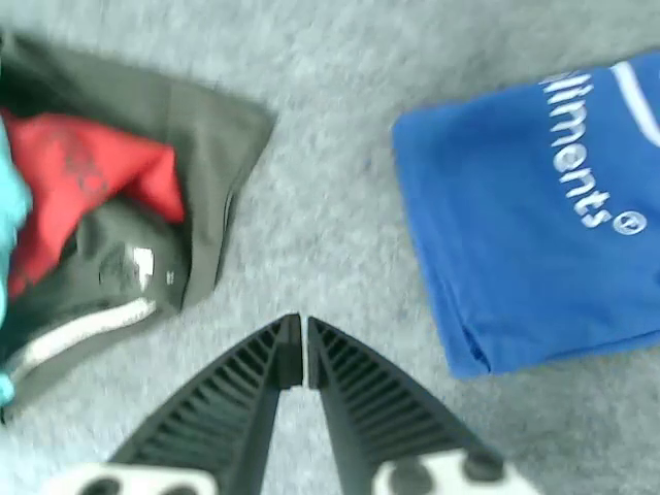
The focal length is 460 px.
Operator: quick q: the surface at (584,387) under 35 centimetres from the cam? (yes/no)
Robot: Yes
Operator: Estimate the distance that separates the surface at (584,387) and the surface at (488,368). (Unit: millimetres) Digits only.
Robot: 61
